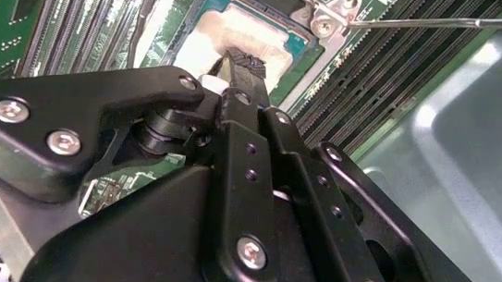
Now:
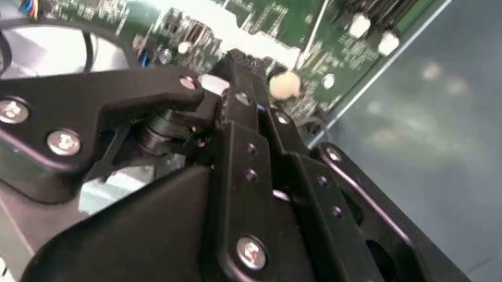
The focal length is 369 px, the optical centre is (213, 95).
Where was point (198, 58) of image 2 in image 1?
hidden
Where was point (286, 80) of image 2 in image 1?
hidden
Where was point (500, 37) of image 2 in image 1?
hidden
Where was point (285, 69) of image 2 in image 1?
hidden
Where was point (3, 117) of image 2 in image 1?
on the gripper
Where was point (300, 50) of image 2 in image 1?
hidden
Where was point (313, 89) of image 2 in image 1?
hidden
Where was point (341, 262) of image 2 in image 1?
on the gripper
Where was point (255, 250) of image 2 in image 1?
on the gripper
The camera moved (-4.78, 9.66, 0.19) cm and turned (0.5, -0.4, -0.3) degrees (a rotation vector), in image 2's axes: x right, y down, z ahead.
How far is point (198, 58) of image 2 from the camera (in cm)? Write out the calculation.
Match in image 1: hidden, so can't triangulate
Depth: about 22.0 cm
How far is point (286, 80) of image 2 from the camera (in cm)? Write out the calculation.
Match in image 1: hidden, so can't triangulate
Depth: about 22.1 cm
